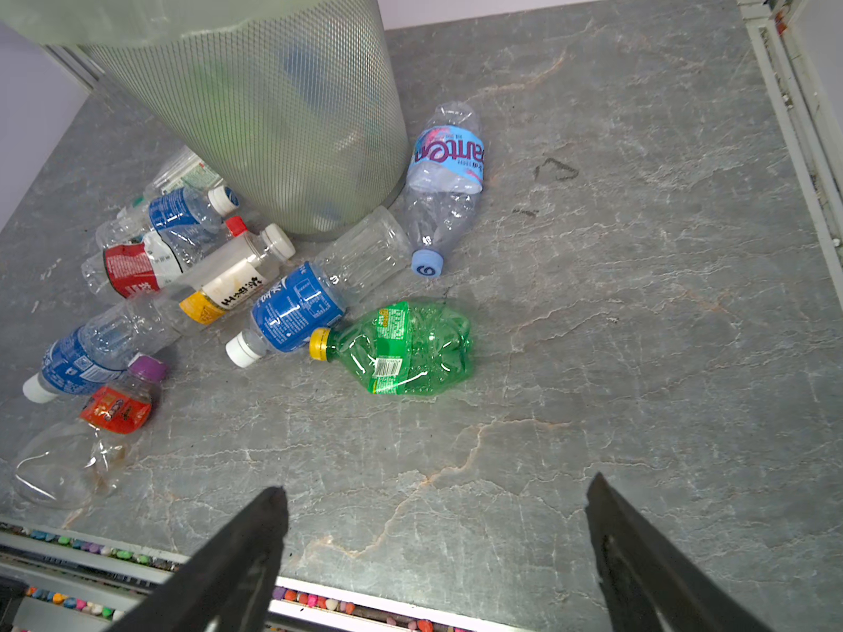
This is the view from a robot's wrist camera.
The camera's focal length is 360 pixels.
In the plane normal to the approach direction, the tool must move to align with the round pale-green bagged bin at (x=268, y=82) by 12 cm to the left and 11 cm up.
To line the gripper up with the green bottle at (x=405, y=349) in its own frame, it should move 3 cm to the left and 10 cm down.
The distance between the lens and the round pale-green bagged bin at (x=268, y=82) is 26 cm.
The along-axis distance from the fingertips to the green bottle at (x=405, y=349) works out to 22 cm.
